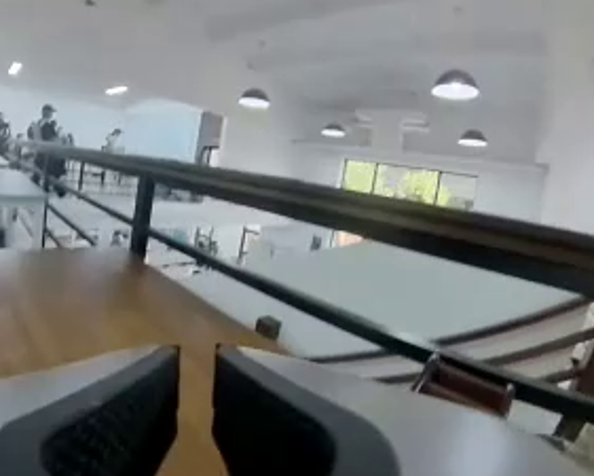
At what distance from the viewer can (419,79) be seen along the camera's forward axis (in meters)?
5.727

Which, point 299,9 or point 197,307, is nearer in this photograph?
point 197,307

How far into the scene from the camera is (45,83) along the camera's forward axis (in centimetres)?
441.0

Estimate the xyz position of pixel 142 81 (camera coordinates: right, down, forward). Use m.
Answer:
(-2.705, -2.850, 4.849)

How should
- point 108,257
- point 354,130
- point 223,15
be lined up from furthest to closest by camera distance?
point 354,130
point 223,15
point 108,257

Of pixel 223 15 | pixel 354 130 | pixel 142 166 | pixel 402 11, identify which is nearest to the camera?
pixel 142 166

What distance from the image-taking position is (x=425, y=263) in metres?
2.046

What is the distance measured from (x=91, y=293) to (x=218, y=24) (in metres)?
5.765

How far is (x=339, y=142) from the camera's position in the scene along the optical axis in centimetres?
729.9

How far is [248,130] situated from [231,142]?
467mm

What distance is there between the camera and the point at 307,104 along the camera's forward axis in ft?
22.756

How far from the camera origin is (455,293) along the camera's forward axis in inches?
75.50

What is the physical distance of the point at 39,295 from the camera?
0.478 m

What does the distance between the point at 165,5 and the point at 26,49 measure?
8.543 feet

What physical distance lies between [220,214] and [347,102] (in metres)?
3.846

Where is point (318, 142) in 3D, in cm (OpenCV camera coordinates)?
(52.8, -211.9, 711.7)

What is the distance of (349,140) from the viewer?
7223mm

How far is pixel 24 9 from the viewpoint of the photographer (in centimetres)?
318.7

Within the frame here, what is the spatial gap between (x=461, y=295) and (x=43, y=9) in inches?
265.92

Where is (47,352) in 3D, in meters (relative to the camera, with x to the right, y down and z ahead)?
(-0.337, 0.178, 0.355)

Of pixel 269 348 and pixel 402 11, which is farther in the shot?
pixel 402 11

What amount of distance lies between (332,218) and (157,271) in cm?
48.0
